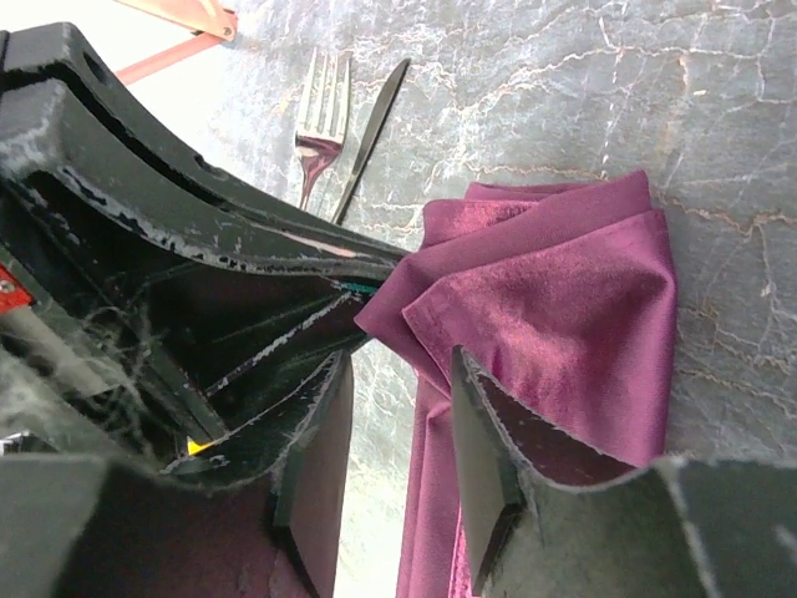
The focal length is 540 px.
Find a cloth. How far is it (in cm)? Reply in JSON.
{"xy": [536, 283], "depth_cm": 14.4}
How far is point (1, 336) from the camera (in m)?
0.09
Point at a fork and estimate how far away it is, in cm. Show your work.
Pixel: (319, 123)
Edge pixels: (312, 190), (331, 59)
Size in the image = sqrt((331 - 312)**2 + (190 - 59)**2) = 132 px
Actual size ~ 7.8 cm
Distance = focal length * actual size / size in the image = 540 * 7.8 / 132 = 31.9 cm
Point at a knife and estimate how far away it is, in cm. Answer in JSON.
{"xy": [385, 99], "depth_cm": 26.0}
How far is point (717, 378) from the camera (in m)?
0.13
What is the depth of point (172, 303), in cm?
12.5
